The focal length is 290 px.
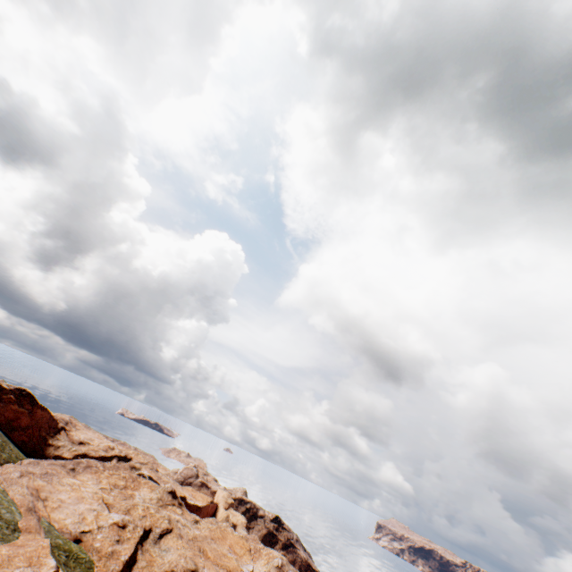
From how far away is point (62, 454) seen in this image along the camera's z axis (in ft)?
193

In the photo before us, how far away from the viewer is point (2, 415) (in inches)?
1973

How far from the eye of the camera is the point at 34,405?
2190 inches

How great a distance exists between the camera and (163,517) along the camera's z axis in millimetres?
42312

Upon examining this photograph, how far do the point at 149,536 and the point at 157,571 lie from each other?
6336 millimetres

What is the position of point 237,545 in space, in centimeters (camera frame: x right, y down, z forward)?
(-813, 4335, 4775)

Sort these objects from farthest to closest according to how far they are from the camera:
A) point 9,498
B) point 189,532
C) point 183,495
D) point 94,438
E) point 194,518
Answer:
point 94,438, point 183,495, point 194,518, point 189,532, point 9,498

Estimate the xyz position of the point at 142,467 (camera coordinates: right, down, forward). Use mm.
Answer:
(-32915, 41733, 65625)

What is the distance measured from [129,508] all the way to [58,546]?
1417 cm

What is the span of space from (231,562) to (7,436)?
4278 cm

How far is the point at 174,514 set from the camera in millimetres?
50219

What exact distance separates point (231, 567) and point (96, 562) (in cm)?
1920

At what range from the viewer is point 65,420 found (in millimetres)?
71562

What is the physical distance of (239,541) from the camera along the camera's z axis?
49188mm

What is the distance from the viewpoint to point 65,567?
26.7 m

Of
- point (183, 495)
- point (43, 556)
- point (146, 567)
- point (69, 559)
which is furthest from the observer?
point (183, 495)

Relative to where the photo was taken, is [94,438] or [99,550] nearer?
[99,550]

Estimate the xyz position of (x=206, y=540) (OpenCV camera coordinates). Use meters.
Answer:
(-12.73, 40.45, 45.50)

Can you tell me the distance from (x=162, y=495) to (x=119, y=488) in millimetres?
8451

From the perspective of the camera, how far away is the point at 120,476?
181ft

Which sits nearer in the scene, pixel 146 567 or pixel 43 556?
pixel 43 556

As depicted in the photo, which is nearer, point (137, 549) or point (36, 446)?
point (137, 549)

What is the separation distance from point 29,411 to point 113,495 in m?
24.0
